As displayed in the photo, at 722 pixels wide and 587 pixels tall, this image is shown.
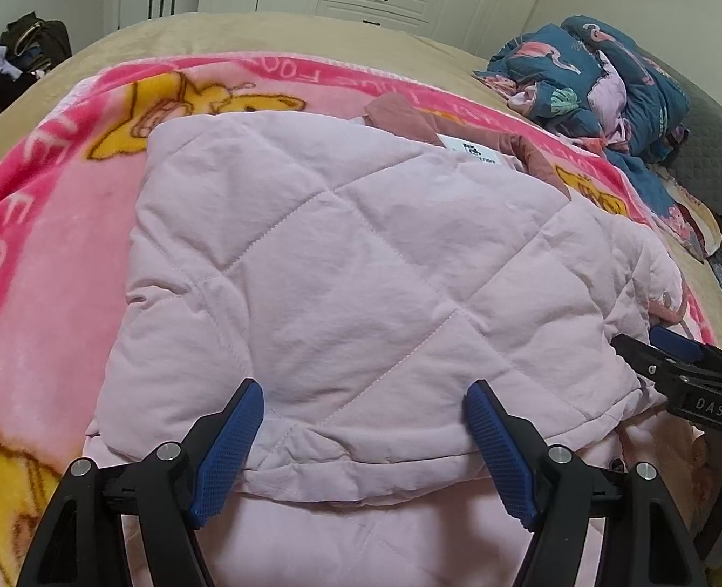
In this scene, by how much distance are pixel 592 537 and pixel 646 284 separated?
172mm

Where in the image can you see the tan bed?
[265, 28]

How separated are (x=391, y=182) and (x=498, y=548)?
171 millimetres

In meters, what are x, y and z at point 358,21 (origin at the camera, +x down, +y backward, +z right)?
(-1.891, -1.735, -0.018)

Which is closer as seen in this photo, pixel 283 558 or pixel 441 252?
pixel 283 558

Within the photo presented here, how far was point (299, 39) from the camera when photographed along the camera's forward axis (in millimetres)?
633

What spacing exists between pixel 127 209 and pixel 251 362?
16.6 centimetres

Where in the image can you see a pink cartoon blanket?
(39, 230)

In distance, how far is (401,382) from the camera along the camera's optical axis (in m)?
0.11

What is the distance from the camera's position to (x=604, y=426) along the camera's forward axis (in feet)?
0.36

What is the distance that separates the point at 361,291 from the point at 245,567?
107 mm

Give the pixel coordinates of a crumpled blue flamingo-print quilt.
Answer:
(611, 85)

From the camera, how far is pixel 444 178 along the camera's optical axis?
0.16 meters

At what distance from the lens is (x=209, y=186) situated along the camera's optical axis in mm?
130

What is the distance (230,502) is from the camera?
0.09 metres

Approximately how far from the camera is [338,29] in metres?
0.84

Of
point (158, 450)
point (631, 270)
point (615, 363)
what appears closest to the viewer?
point (158, 450)

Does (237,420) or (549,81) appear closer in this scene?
(237,420)

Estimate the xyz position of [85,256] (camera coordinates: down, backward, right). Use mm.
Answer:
(-25, -153, -171)

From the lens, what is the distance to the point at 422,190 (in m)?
0.15
